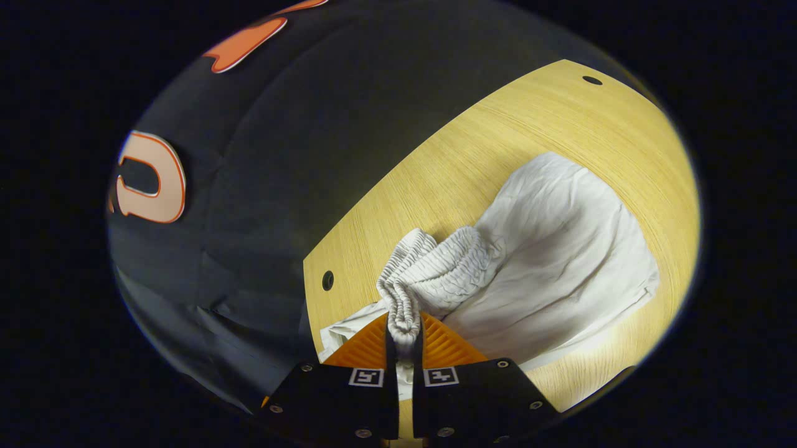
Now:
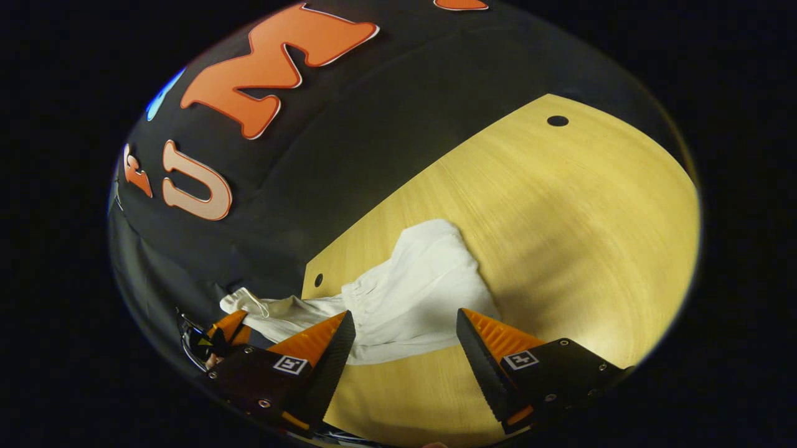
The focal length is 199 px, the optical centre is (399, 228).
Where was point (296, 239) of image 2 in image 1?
[286, 228]
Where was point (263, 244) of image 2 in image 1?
[241, 244]
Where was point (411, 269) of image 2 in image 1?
[563, 215]
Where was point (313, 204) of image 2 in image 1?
[309, 164]
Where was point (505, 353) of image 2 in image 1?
on the gripper
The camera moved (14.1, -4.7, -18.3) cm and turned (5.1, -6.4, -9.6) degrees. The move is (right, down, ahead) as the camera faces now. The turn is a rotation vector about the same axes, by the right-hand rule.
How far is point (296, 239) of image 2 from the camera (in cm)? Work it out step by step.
Match in image 1: (286, 228)
Lens distortion: too large to triangulate
Estimated depth ≈ 62.8 cm
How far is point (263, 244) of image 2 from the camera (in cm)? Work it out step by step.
Match in image 1: (241, 244)
Lens distortion: too large to triangulate
Estimated depth ≈ 59.7 cm
